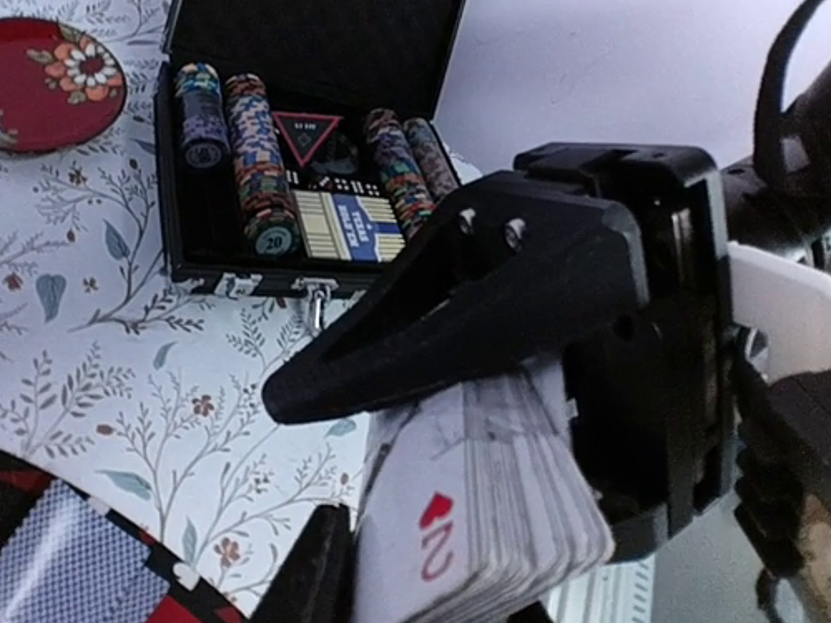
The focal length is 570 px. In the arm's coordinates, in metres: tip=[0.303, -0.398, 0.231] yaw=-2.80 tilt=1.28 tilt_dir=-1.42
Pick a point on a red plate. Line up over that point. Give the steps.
Red plate: at (20, 83)
Going straight down, the gripper lands at: (399, 525)
Gap right in the picture ~ -0.206 m
Gap up in the picture ~ 0.304 m
Picture right, in the arm's axes = (cos(yaw), sin(yaw)) = (cos(-2.80), sin(-2.80)) = (-0.942, -0.335)
Picture up, in the arm's axes = (-sin(yaw), cos(yaw)) = (0.335, -0.942)
Move = gap right * picture right + gap up * picture up = -0.206 * (-0.942, -0.335) + 0.304 * (0.335, -0.942) = (0.296, -0.217) m
Goal = tip + move = (0.303, -0.398) + (0.296, -0.217) = (0.599, -0.615) m
Length of the move = sqrt(0.296**2 + (-0.217)**2) = 0.367 m
Lined up before moving (within 0.02 m)? 0.367 >= 0.02, so no
